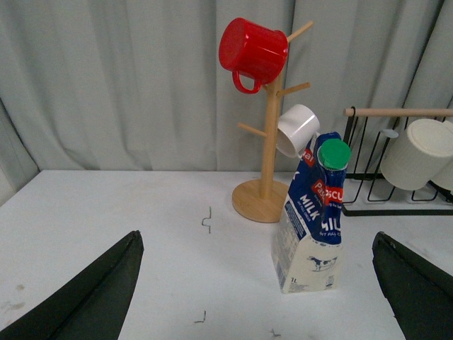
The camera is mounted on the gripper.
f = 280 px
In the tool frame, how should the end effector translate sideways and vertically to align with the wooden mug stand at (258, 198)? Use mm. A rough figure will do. It's 52 mm right and 235 mm down.
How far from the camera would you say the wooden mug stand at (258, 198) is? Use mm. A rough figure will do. About 531 mm.
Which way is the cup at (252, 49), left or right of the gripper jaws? It's right for the cup at (252, 49).
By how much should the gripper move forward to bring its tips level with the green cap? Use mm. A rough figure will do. 175 mm forward.
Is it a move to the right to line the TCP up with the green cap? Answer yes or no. Yes.
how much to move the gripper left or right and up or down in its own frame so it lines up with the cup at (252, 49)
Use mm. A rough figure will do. It's 24 mm right and 28 mm up.
